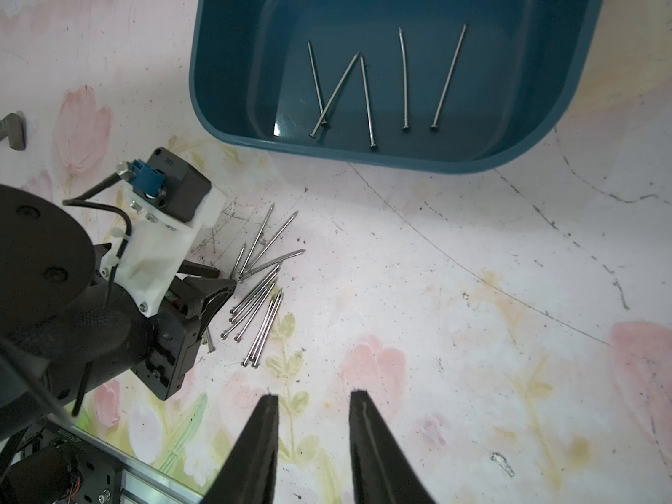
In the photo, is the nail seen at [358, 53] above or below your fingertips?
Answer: In the photo, the nail seen at [358, 53] is above the fingertips.
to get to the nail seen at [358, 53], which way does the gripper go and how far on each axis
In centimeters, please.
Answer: To get to the nail seen at [358, 53]: 3.7 cm right, 11.7 cm up and 21.4 cm forward.
